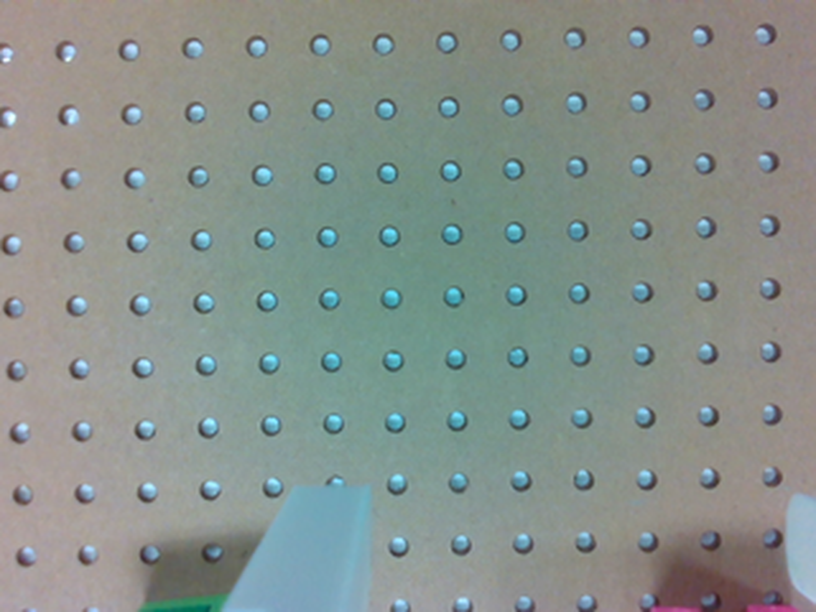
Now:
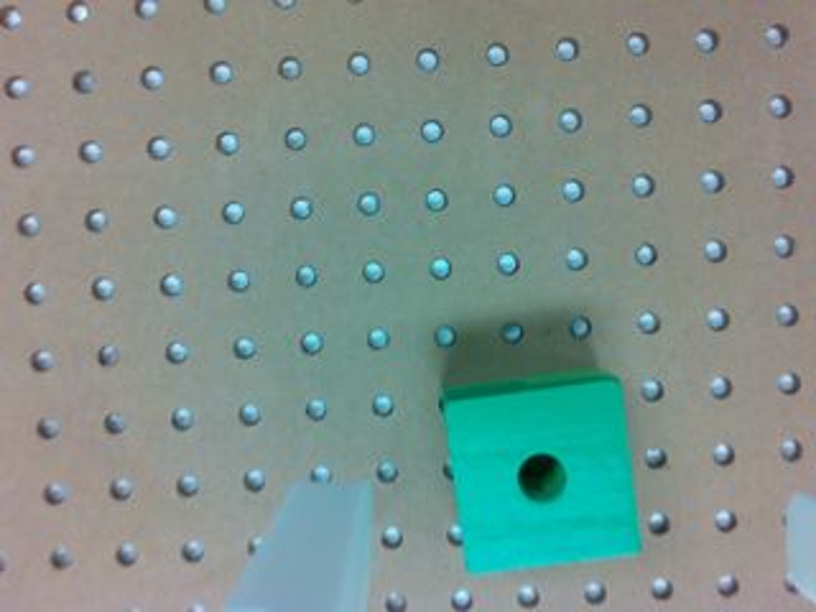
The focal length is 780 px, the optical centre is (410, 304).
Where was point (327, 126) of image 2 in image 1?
[47, 359]
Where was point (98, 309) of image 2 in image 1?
out of view
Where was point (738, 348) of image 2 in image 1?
[416, 573]
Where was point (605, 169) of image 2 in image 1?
[300, 407]
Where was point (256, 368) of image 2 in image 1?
out of view
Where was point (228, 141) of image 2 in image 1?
out of view
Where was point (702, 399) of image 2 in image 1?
out of view
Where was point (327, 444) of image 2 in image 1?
out of view
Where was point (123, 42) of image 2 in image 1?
out of view
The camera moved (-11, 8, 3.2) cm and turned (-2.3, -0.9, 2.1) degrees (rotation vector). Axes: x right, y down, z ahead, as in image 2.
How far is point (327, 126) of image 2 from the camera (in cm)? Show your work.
Same point in image 1: (47, 359)
Lens distortion: small
Without the rotation = (47, 359) rotated by (2.3, 0.9, -2.1) degrees = (64, 340)
Shift in x = 64 - 327 = -263 px
Pixels from centre = 64 - 410 = -346 px
Depth = (focal length * move right - pixels from centre * move ahead) / shift = (780 * (-11) - (-346) * 3.2) / (-263) = (-8580 - (-1107.2)) / (-263) = -7472.8 / (-263) = 28.4 cm
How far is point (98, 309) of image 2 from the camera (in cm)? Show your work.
Same point in image 1: out of view, so can't triangulate
Depth by eye: about 29.3 cm
